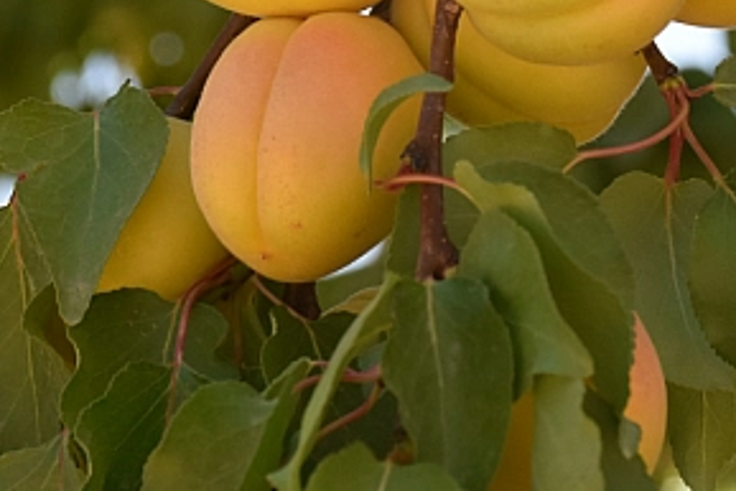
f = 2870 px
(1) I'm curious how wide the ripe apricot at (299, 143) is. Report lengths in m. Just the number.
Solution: 0.046
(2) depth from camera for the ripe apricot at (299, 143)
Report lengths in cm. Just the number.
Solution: 48.5
